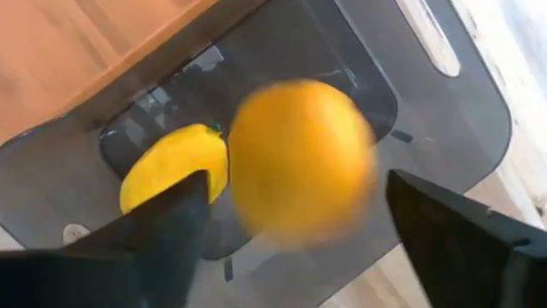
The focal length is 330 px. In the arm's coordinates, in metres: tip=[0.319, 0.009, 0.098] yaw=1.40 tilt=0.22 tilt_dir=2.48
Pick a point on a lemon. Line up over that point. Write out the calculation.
Lemon: at (300, 162)
Where the gripper would land: (299, 170)
Gap right in the picture: about 0.000 m
Gap up in the picture: about 0.003 m
Picture right, in the arm's axes = (cos(yaw), sin(yaw)) = (cos(1.40), sin(1.40)) = (0.170, 0.985)
Picture up, in the arm's axes = (-sin(yaw), cos(yaw)) = (-0.985, 0.170)
Move = gap right * picture right + gap up * picture up = 0.000 * (0.170, 0.985) + 0.003 * (-0.985, 0.170) = (-0.003, 0.001) m
Target = tip + move = (0.319, 0.009) + (-0.003, 0.001) = (0.316, 0.010) m
Distance to move = sqrt((-0.003)^2 + 0.001^2) = 0.003 m
Lined up to begin with (within 0.02 m)? 0.003 < 0.02, so yes
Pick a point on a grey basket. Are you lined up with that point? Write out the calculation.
Grey basket: at (449, 118)
Where the gripper would land: (299, 170)
Gap right in the picture: about 0.126 m
Gap up in the picture: about 0.005 m
Picture right, in the arm's axes = (cos(yaw), sin(yaw)) = (cos(1.40), sin(1.40)) = (0.170, 0.985)
Picture up, in the arm's axes = (-sin(yaw), cos(yaw)) = (-0.985, 0.170)
Move = gap right * picture right + gap up * picture up = 0.126 * (0.170, 0.985) + 0.005 * (-0.985, 0.170) = (0.016, 0.125) m
Target = tip + move = (0.319, 0.009) + (0.016, 0.125) = (0.335, 0.134) m
Distance to move = sqrt(0.016^2 + 0.125^2) = 0.126 m
Lined up (within 0.02 m)? 0.126 >= 0.02, so no
